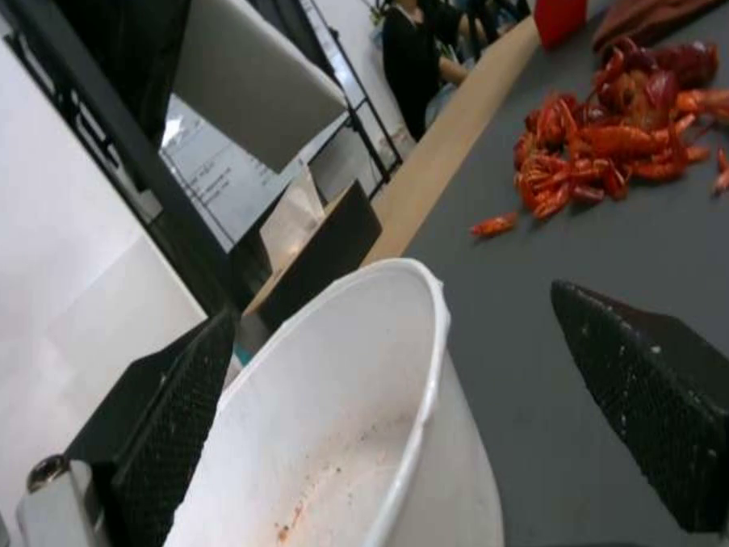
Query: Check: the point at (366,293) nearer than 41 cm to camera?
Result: yes
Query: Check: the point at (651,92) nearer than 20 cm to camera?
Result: no
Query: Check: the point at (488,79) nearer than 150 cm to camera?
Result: yes
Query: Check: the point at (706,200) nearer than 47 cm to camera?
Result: yes
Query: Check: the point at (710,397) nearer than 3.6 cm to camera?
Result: no
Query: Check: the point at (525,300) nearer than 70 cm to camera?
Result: yes
